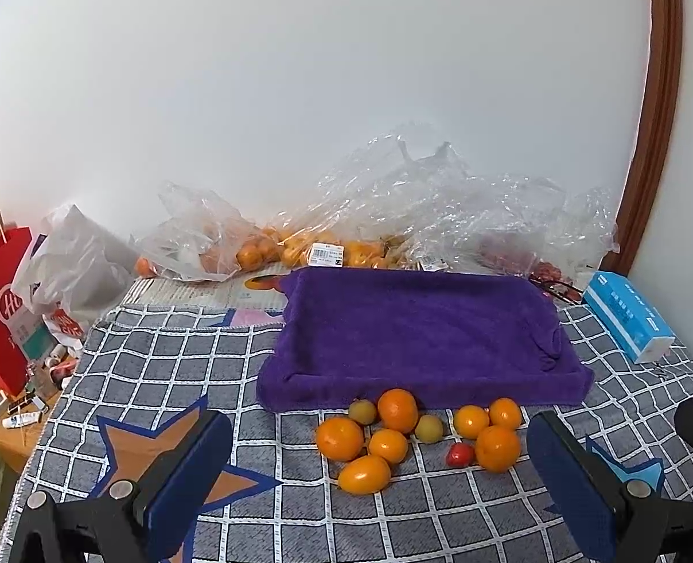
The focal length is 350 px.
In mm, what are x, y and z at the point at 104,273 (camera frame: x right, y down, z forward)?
(-424, -24, 512)

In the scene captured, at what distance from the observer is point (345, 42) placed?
460 millimetres

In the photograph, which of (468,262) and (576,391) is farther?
(468,262)

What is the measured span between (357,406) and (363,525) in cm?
11.0

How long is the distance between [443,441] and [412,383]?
0.062m

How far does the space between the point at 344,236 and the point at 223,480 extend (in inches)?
15.14

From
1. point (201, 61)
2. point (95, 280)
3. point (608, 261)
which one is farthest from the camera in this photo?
point (608, 261)

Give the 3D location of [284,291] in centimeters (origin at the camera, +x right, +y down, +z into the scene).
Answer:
(-8.3, 1.2, 47.2)

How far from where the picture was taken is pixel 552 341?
36.7 cm

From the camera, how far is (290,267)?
0.551 metres

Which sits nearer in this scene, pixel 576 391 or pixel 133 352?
pixel 576 391

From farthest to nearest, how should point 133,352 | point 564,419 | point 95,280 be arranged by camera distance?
point 95,280 > point 133,352 > point 564,419

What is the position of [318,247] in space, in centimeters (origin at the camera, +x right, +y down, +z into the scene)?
(-4.2, -5.1, 53.4)

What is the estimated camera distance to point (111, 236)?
592 mm

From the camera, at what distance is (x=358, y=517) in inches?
8.92

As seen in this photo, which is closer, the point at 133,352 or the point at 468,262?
the point at 133,352

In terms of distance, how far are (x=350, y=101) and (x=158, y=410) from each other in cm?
49.8

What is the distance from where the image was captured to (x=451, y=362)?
37.9 centimetres

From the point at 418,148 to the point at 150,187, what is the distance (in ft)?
1.559

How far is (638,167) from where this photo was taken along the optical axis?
0.531 meters

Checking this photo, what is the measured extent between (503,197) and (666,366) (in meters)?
0.372

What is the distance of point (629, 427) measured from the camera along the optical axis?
27.3cm

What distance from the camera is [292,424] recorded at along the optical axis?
306 millimetres
